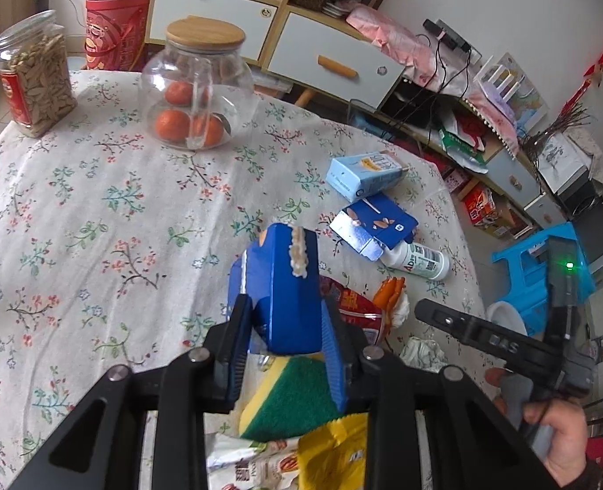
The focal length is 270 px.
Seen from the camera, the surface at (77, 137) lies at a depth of 21.7 centimeters.
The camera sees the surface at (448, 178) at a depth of 113.5 centimeters.
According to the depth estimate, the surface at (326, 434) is 12.7 centimeters from the camera.
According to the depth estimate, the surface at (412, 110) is 76.1 centimeters from the camera.
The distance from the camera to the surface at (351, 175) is 30.0 centimeters.
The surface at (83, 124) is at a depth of 22.7 centimeters.
